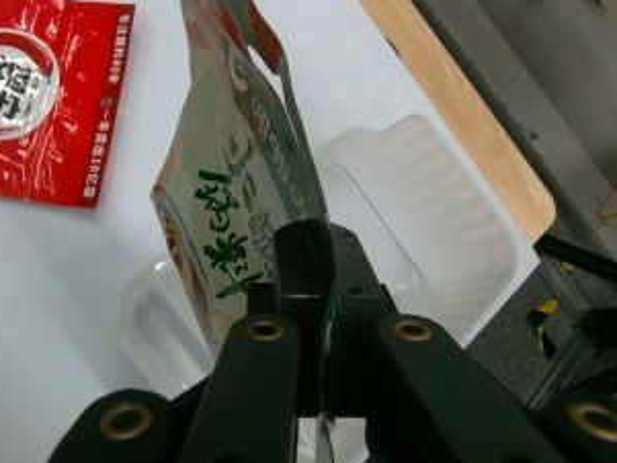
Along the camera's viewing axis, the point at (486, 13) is 5 feet out.
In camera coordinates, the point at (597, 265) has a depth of 4 feet.
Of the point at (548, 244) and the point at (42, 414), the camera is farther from the point at (548, 244).
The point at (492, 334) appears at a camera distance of 4 feet.
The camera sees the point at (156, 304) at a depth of 1 foot.
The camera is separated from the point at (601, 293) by 5 feet.
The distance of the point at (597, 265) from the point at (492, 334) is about 1 foot.
